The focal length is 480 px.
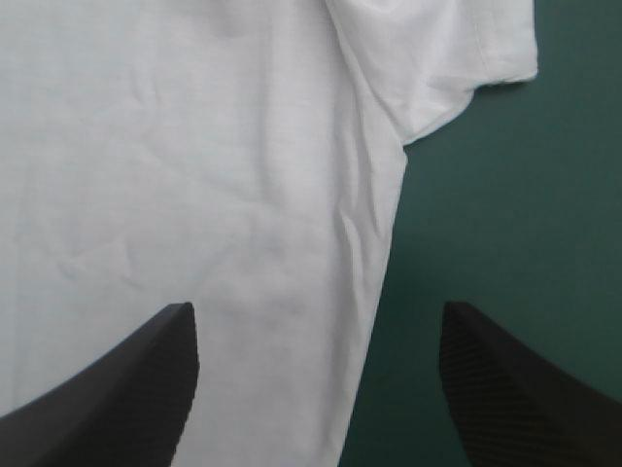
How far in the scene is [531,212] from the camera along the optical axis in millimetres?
200

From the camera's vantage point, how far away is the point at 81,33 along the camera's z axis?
21.5 cm

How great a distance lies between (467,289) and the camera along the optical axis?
201mm

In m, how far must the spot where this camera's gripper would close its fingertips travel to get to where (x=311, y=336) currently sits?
0.085

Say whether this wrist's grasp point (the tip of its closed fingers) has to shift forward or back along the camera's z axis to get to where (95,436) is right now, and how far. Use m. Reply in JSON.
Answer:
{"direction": "back", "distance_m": 0.052}

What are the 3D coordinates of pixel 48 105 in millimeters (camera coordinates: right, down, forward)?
(-116, -47, 214)

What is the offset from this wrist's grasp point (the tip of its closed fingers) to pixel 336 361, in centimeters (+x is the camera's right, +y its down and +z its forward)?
(1.0, 3.1, 8.1)

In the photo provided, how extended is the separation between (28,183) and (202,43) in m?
0.098

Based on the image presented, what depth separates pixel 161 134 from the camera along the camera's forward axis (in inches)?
8.28

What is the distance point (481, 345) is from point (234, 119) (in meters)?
0.148

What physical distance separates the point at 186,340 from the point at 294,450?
0.379 ft

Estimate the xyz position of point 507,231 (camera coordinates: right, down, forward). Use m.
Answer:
(0.082, 0.008, 0.201)

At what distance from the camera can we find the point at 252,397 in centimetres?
20.4

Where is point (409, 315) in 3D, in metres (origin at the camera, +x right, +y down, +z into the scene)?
(0.042, 0.044, 0.202)

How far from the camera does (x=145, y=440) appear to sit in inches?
3.55

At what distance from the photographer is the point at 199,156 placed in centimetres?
20.9

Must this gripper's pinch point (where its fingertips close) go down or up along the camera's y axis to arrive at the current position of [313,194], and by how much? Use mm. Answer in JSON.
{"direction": "up", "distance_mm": 39}

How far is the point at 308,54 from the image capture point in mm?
209

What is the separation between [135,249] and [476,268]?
0.477ft

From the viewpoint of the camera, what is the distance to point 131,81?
21.2cm

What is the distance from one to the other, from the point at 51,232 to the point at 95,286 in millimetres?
31
